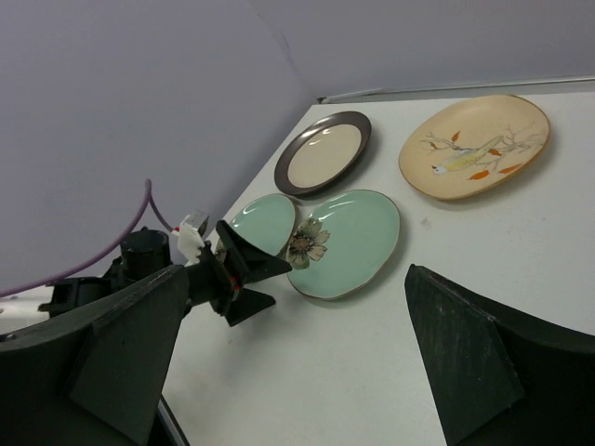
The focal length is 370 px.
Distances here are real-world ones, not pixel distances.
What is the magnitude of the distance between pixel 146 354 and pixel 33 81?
0.705m

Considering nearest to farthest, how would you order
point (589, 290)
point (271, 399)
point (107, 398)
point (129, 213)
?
point (107, 398) < point (589, 290) < point (271, 399) < point (129, 213)

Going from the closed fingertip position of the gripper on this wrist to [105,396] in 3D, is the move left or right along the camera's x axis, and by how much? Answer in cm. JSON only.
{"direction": "left", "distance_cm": 4.6}

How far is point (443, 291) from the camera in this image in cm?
11.0

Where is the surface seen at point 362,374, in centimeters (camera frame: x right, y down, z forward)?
(7.9, 17.9, 42.7)

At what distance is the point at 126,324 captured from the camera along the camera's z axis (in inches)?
3.85

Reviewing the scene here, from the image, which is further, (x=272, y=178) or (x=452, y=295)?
(x=272, y=178)

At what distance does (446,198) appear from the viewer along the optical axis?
1.600 feet

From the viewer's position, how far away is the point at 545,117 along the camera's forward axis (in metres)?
0.472

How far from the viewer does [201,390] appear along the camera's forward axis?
0.556m

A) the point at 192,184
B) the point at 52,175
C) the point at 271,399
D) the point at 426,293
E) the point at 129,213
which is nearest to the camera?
the point at 426,293

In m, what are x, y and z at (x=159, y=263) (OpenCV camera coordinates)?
(-0.158, 0.049, 0.429)

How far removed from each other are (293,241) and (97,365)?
54.2 centimetres

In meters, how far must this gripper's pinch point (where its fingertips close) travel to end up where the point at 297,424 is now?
0.360

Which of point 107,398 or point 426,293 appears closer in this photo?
point 107,398

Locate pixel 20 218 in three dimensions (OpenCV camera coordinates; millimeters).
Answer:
(-491, -5, 650)

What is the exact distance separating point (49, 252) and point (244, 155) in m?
0.453

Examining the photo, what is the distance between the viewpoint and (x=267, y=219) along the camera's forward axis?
2.367ft

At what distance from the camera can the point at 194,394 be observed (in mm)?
558

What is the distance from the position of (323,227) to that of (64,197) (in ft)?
1.603

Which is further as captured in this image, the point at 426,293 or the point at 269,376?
the point at 269,376

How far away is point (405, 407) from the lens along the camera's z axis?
377 mm

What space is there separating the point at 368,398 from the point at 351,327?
0.090 m

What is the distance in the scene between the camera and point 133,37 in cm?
69.2

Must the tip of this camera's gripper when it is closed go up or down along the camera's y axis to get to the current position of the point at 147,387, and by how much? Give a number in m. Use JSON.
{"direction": "down", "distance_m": 0.030}

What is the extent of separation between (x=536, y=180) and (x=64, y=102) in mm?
759

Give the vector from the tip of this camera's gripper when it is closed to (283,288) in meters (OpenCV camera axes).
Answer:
(-0.018, 0.087, 0.441)
